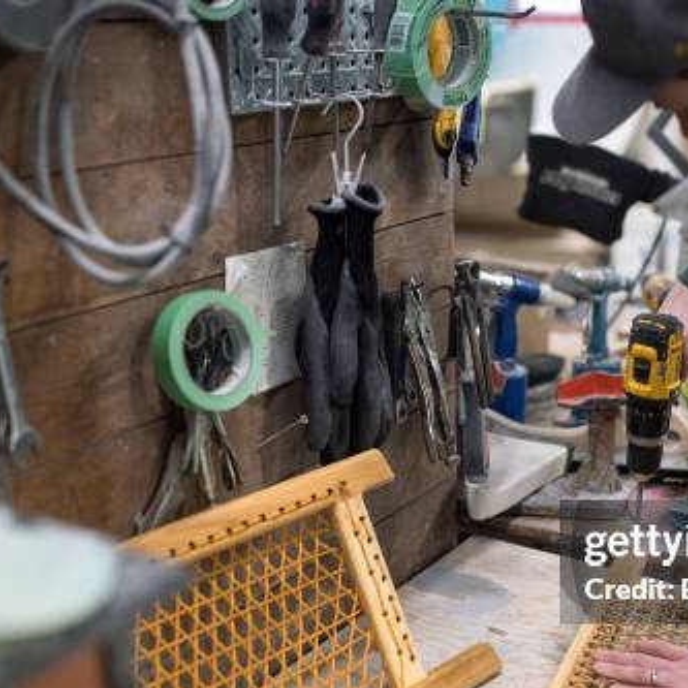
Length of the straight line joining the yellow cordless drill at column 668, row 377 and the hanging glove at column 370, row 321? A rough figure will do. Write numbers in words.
Thirty-three centimetres
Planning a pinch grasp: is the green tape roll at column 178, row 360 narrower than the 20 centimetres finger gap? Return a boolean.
True
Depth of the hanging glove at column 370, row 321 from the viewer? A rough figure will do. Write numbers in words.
One hundred fifty-six centimetres
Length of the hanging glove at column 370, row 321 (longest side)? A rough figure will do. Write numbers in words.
Twenty-five centimetres
